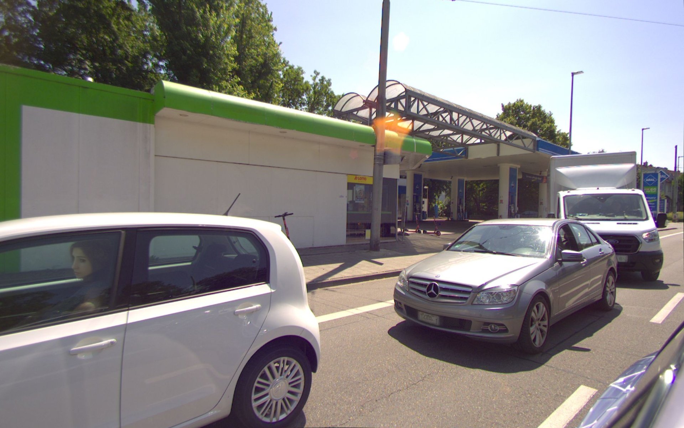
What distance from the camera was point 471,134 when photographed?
20.3 m

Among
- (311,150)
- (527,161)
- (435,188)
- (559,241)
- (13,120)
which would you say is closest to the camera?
(559,241)

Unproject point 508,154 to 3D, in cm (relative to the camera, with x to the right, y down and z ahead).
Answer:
(1101, -342, 2281)

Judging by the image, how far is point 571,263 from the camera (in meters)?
4.53

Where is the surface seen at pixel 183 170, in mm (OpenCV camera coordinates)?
(-3860, -944, 8849)

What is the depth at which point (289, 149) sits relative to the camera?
10.8 meters

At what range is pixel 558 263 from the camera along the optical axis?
172 inches

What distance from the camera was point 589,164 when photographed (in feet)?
34.2

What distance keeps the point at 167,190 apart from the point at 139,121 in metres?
1.64

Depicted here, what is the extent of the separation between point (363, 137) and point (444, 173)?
90.9 ft

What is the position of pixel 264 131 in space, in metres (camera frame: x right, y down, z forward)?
(-2.09, -2.16, 10.16)

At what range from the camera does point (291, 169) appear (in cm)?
1086

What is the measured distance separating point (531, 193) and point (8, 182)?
52.8 metres

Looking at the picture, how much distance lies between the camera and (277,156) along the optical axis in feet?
34.3

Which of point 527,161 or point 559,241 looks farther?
point 527,161

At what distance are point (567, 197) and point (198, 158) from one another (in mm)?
10791

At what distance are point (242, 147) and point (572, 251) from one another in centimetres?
795

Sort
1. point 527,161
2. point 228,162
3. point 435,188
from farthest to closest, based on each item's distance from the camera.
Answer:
point 435,188, point 527,161, point 228,162

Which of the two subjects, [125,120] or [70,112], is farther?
[125,120]

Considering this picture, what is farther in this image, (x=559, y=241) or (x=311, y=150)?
(x=311, y=150)

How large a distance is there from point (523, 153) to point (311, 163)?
16666 millimetres

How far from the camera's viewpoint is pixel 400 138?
40.3 feet

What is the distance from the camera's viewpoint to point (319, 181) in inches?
455
